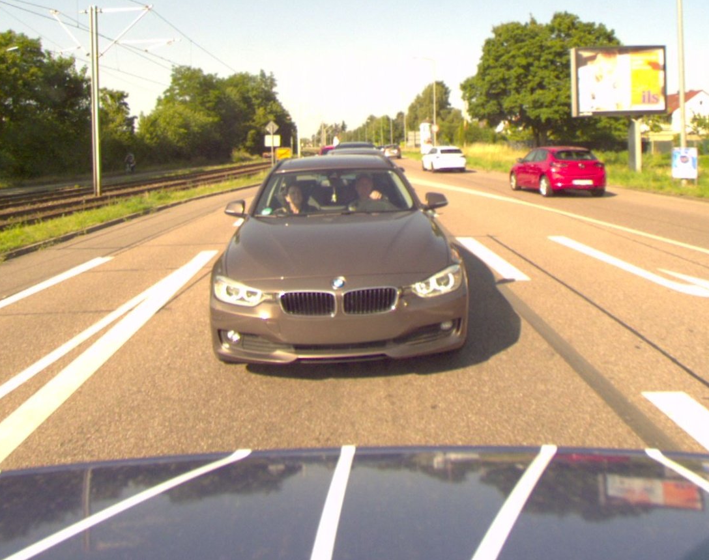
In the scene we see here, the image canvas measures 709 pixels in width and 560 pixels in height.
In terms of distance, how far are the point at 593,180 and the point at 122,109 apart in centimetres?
4225

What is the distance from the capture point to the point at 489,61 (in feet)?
185

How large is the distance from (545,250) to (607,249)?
91 cm

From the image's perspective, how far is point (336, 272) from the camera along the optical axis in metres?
4.01

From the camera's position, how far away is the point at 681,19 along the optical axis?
16342 millimetres

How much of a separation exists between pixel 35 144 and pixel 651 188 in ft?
108

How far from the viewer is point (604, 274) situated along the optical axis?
7.56m

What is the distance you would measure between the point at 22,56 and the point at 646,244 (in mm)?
36410

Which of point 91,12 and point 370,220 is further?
point 91,12

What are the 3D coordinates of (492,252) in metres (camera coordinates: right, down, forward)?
(2.09, -0.48, 9.13)

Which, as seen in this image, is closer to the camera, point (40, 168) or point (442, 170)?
point (442, 170)

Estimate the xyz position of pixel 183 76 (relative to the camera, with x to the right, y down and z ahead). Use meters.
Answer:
(-20.68, -24.52, 67.86)

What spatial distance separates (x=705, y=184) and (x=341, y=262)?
54.5 feet

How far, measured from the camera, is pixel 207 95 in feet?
223

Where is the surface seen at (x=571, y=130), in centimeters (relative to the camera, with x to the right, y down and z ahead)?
(2479, -1716, 6581)

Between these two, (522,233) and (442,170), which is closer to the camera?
(522,233)

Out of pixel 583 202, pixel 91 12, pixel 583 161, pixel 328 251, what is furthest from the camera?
pixel 91 12

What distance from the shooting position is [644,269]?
7.84 meters

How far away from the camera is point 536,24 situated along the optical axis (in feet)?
205

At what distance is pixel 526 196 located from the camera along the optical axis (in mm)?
18105

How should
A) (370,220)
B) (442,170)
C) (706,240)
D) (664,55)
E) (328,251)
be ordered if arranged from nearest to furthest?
1. (328,251)
2. (370,220)
3. (706,240)
4. (664,55)
5. (442,170)

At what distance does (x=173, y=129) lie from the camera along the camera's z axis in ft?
190

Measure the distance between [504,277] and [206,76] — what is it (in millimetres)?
68578
